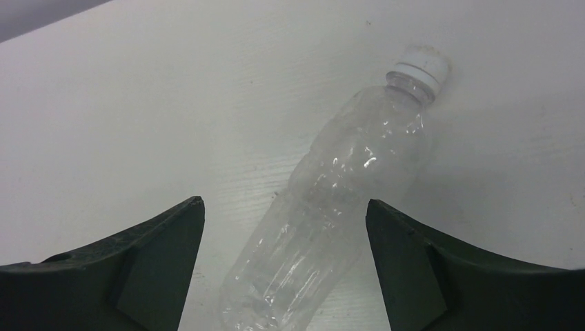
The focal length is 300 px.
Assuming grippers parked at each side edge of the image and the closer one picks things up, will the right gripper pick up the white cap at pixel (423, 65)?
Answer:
yes
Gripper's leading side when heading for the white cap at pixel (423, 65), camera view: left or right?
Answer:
right
